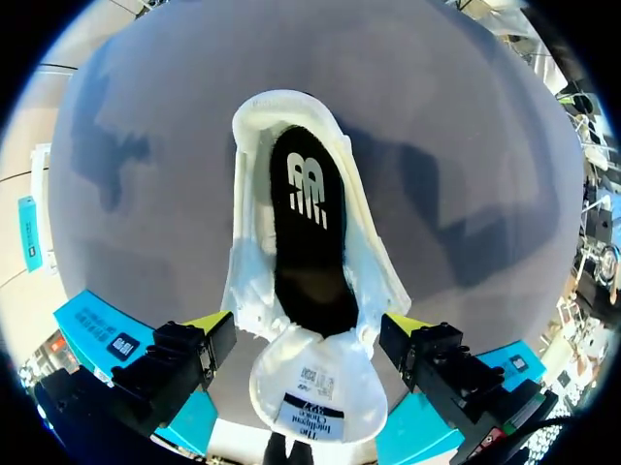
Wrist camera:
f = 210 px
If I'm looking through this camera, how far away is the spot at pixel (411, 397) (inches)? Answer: About 10.3 in.
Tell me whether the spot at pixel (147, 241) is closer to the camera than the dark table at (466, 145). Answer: No.
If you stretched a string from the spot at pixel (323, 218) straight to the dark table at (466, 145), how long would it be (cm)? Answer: About 19.8 cm.
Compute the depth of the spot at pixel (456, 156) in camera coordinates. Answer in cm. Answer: About 17.5 cm.
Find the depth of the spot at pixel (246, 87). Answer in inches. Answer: About 6.6 in.
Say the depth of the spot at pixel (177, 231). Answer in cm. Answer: About 21.1 cm.
